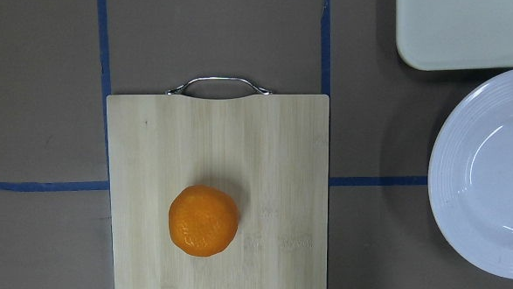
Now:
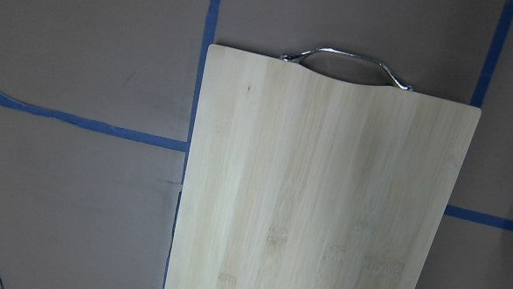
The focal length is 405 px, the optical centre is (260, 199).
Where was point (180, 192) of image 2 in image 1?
[111, 224]
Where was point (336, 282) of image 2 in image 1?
[261, 266]
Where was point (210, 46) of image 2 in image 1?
[107, 97]
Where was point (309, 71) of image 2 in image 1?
[190, 97]
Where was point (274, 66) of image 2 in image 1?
[162, 101]
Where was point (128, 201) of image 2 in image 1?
[69, 245]
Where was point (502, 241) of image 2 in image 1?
[384, 194]
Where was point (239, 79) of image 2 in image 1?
[137, 117]
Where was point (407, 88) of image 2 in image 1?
[269, 92]
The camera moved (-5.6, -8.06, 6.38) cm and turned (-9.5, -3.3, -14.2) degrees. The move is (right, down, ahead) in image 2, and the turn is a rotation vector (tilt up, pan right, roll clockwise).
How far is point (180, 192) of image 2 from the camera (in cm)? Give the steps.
Match in image 1: (111, 224)
Lens distortion: small
With the camera's turn undone = (111, 224) rotated by (9.5, 3.3, 14.2) degrees = (142, 123)
Disparity in y = 123 - 192 = -69 px
Pixels from centre = 123 - 199 = -76 px
Depth = (focal length × move down - pixels from centre × move ahead) / disparity = (405 × (-8.06) - (-76) × 6.38) / (-69) = (-3264.3 - (-484.88)) / (-69) = -2779.42 / (-69) = 40.3 cm
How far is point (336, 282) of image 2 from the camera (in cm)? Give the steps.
Match in image 1: (261, 266)
Lens distortion: small
With the camera's turn undone = (261, 266) rotated by (9.5, 3.3, 14.2) degrees = (276, 200)
Disparity in y = 200 - 282 = -82 px
Pixels from centre = 200 - 199 = 1 px
Depth = (focal length × move down - pixels from centre × move ahead) / disparity = (405 × (-8.06) - 1 × 6.38) / (-82) = (-3264.3 - 6.38) / (-82) = -3270.68 / (-82) = 39.9 cm
